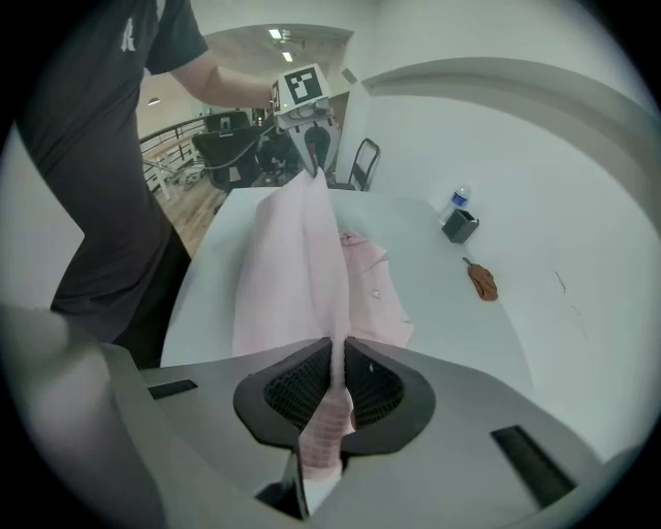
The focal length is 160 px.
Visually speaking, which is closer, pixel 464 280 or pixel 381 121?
pixel 464 280

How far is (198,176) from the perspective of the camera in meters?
1.932

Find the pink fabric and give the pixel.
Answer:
[293, 262]

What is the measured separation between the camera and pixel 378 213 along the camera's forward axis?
59.8cm

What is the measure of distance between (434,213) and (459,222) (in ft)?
0.661

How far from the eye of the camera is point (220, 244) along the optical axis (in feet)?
1.295

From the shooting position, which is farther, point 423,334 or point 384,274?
point 384,274

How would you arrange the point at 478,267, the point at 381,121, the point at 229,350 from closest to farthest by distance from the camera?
the point at 229,350 < the point at 478,267 < the point at 381,121

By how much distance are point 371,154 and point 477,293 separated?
5.055 feet

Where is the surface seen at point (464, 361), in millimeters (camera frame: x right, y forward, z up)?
(316, 279, -238)

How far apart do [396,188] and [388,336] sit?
3.651 ft

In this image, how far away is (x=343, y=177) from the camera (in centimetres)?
202.9

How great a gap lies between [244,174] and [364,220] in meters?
1.455

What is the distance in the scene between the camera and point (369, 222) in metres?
0.545

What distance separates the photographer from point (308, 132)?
234 mm

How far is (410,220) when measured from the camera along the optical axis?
0.607 meters

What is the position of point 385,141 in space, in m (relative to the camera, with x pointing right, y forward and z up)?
(0.442, 1.122, 1.069)

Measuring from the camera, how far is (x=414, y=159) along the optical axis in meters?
0.833
